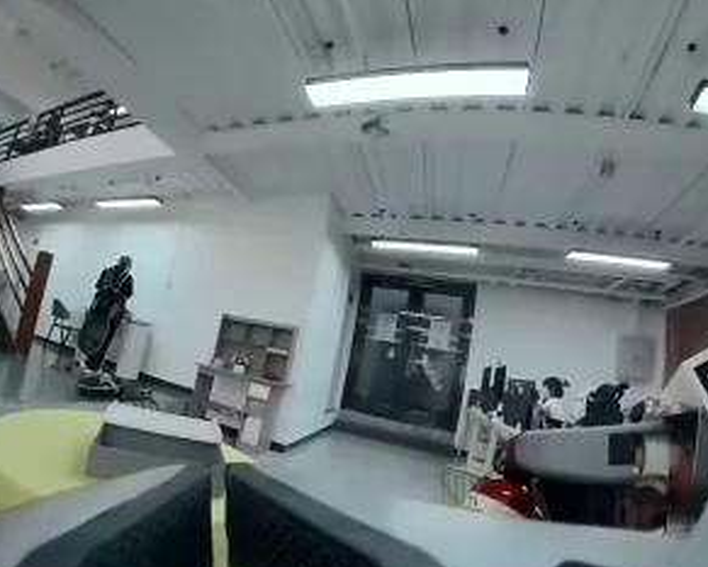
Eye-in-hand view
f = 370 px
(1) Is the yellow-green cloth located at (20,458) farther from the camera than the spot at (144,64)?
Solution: No
